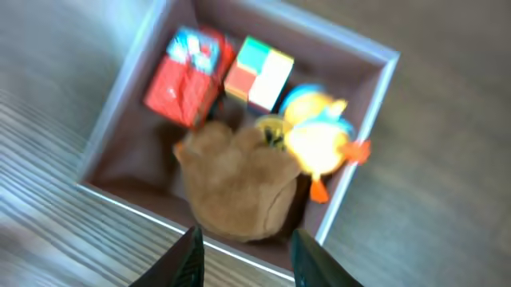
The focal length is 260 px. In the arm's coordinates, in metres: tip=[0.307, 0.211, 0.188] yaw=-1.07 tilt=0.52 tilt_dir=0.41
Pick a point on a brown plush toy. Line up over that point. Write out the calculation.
Brown plush toy: at (240, 174)
Where the gripper would land: (247, 199)
Gap right in the image ≈ -0.005 m
Gap up in the image ≈ 0.020 m
Image right, in the arm's axes = (cos(yaw), sin(yaw)) = (cos(-1.07), sin(-1.07)) = (0.480, -0.877)
Image up, in the arm's axes = (-sin(yaw), cos(yaw)) = (0.877, 0.480)
Move = gap right × image right + gap up × image up = -0.005 × (0.480, -0.877) + 0.020 × (0.877, 0.480) = (0.015, 0.014) m
Goal = tip + move = (0.307, 0.211) + (0.015, 0.014) = (0.322, 0.225) m
Length of the move = √(0.015² + 0.014²) = 0.021 m
Already lined up (within 0.02 m)? 0.021 ≥ 0.02, so no
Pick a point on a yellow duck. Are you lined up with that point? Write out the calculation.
Yellow duck: at (318, 139)
Where the gripper would land: (247, 199)
Gap right in the image ≈ 0.057 m
Gap up in the image ≈ 0.048 m
Image right, in the arm's axes = (cos(yaw), sin(yaw)) = (cos(-1.07), sin(-1.07)) = (0.480, -0.877)
Image up, in the arm's axes = (-sin(yaw), cos(yaw)) = (0.877, 0.480)
Move = gap right × image right + gap up × image up = 0.057 × (0.480, -0.877) + 0.048 × (0.877, 0.480) = (0.069, -0.027) m
Goal = tip + move = (0.307, 0.211) + (0.069, -0.027) = (0.376, 0.184) m
Length of the move = √(0.069² + (-0.027)²) = 0.074 m
Lined up (within 0.02 m)? 0.074 ≥ 0.02, so no
